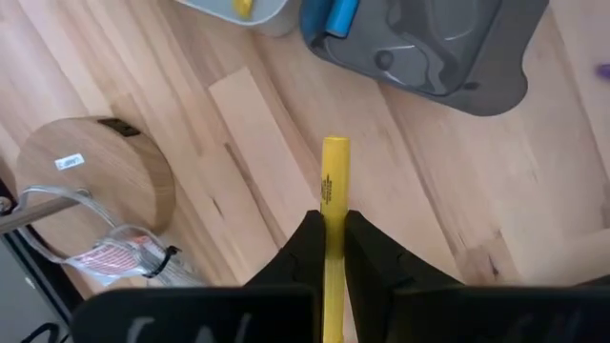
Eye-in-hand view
Estimate the camera's range to the yellow marker @ (335, 186). In inches, please. Return JSON.
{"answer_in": 3.9}

In this photo, does point (178, 83) lie less than 5 inches from the point the shot was taken from? Return JSON.
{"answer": false}

Point (433, 77) closer than 20 inches to the lens? Return JSON.
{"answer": true}

Point (178, 83) is how far from the yellow marker @ (335, 186)? In inches, please. Return JSON.
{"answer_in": 9.3}

How far is point (70, 136) away from point (433, 77)? In inches, please. Return JSON.
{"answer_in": 12.5}

What is the true 3D distance from point (503, 62) to point (575, 251)? In inches, please. Return JSON.
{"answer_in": 7.1}

